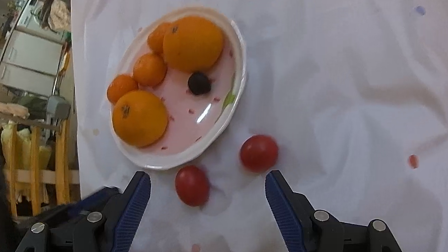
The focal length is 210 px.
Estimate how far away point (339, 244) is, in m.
0.055
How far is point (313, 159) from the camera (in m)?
0.148
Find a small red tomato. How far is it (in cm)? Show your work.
Position in the image: (192, 184)
Opposite edges: (192, 165), (192, 206)
Size in the image = 206 − 165 = 41 px
Real size ≈ 3.9 cm
Distance = focal length × real size / size in the image = 210 × 3.9 / 41 = 20.0 cm
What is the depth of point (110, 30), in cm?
34.7
